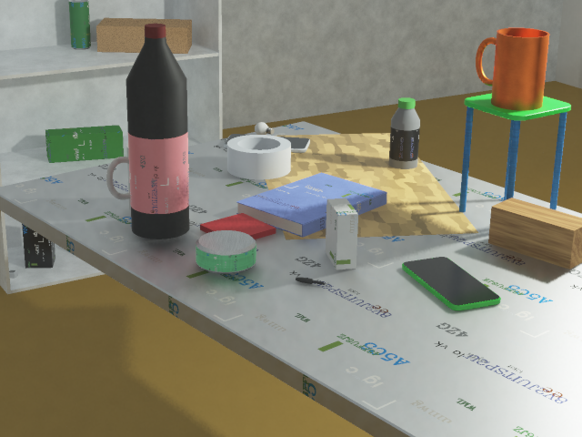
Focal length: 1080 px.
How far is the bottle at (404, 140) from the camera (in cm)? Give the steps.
Actual size: about 12.7 cm
Edge pixels: (403, 169), (406, 98)
Size in pixels = sqrt((406 - 403)^2 + (169 - 98)^2) = 71 px
Depth = focal length * actual size / size in pixels = 1080 * 12.7 / 71 = 193.2 cm
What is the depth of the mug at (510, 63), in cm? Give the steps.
Actual size: about 13.1 cm
Edge pixels: (506, 108), (514, 27)
Size in pixels = sqrt((514 - 506)^2 + (108 - 27)^2) = 81 px
Depth = focal length * actual size / size in pixels = 1080 * 13.1 / 81 = 174.7 cm
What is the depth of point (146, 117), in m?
1.54
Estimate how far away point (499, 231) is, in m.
1.60
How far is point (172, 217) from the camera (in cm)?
160.4
